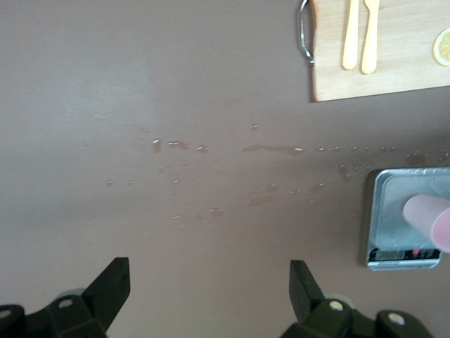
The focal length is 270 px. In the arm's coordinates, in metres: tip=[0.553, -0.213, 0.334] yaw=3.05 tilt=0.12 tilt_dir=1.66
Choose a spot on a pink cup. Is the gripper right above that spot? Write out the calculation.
Pink cup: pixel (425, 211)
Where the gripper would land: (217, 168)
Error right in the picture ~ 0.332 m
Error up in the picture ~ -0.061 m
Picture right, in the arm's axes = (cos(yaw), sin(yaw)) = (cos(3.05), sin(3.05)) = (-0.996, 0.091)
Picture up, in the arm's axes = (-sin(yaw), cos(yaw)) = (-0.091, -0.996)
Move = error right * picture right + error up * picture up = 0.332 * (-0.996, 0.091) + (-0.061) * (-0.091, -0.996) = (-0.325, 0.091) m
Target = tip + move = (0.553, -0.213) + (-0.325, 0.091) = (0.228, -0.122) m
Length of the move = sqrt((-0.325)**2 + 0.091**2) = 0.337 m
Lined up (within 0.02 m)? 0.337 >= 0.02, so no
